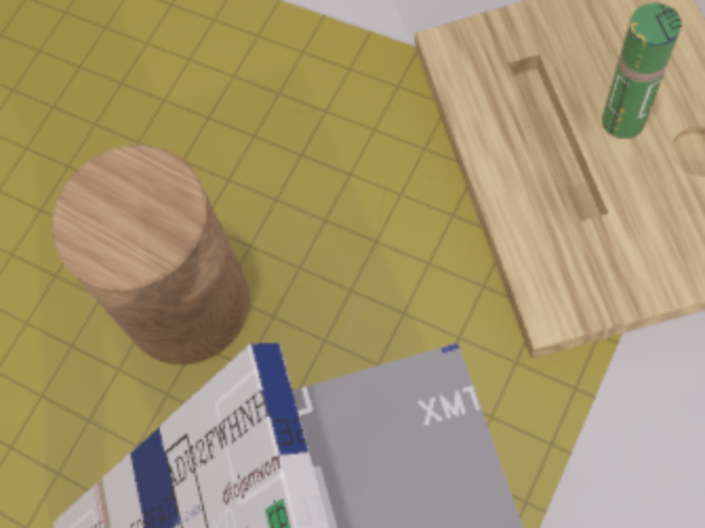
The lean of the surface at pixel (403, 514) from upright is 90 deg.
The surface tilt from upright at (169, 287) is 1 deg.
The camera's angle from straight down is 23 deg.
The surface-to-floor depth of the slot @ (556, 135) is 0.8 cm.
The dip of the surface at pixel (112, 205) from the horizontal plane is 0 deg.
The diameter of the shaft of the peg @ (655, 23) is 1.3 cm.
